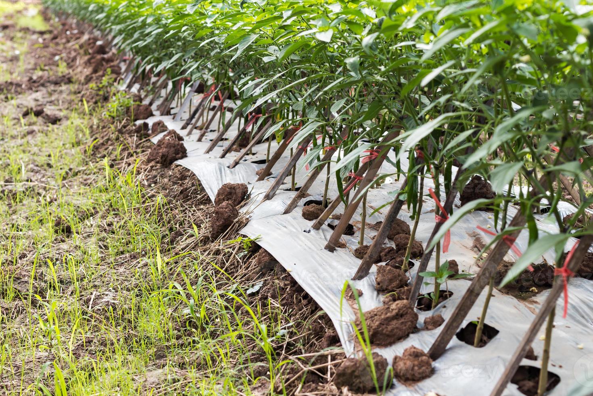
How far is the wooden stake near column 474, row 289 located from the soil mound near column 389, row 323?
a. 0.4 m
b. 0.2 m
b
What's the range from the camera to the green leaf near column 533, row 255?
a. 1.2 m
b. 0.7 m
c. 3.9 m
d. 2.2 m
a
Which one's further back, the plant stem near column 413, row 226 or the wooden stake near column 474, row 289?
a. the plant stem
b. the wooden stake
a
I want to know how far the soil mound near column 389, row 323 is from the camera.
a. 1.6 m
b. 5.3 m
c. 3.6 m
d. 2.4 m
a
